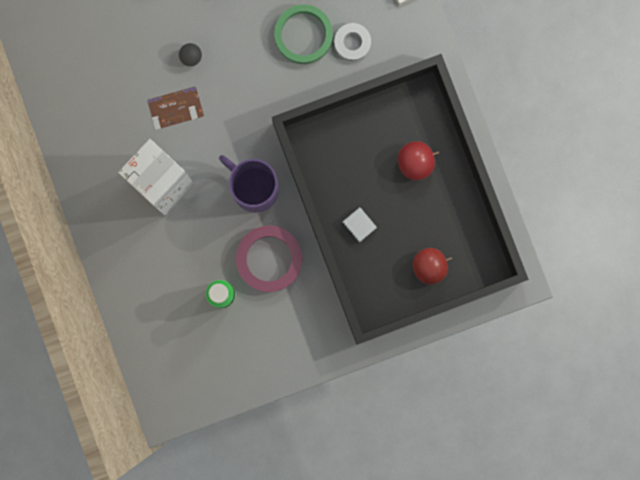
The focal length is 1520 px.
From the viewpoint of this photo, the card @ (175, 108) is 2.58 m away.
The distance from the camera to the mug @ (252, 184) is 2.57 m.
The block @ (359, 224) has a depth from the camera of 2.54 m.
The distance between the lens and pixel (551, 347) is 3.30 m.
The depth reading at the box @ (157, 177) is 2.36 m.
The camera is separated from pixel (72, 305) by 2.28 m.
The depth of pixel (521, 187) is 3.32 m.
